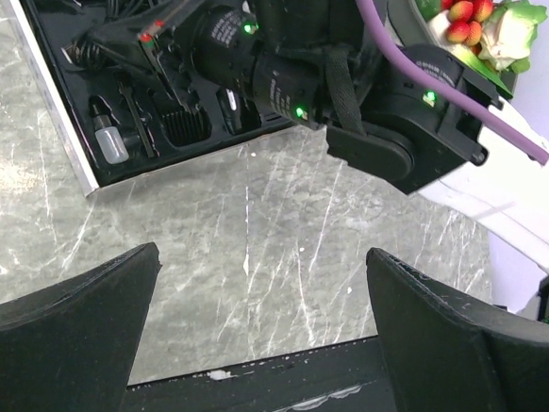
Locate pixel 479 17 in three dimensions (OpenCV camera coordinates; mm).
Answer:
(364, -334, 648)

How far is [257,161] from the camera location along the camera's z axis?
474mm

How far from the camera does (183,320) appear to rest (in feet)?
1.323

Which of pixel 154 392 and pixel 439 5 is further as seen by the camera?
pixel 439 5

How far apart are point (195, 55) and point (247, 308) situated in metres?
0.297

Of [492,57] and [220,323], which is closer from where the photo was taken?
[220,323]

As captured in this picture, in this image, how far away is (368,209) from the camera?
583 millimetres

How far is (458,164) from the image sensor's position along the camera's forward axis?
8.13 inches

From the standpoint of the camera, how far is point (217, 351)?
1.383 feet

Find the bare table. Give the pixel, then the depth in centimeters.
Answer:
[287,263], 48.7 centimeters

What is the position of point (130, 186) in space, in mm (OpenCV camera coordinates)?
(-150, -21, 384)

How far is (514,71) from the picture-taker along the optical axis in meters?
0.777

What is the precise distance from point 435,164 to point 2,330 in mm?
212

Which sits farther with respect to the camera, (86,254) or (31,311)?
(86,254)

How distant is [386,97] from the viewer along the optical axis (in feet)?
0.691

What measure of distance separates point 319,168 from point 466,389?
472 millimetres

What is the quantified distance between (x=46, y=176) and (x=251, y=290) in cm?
25.2

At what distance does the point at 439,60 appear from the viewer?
0.221 m
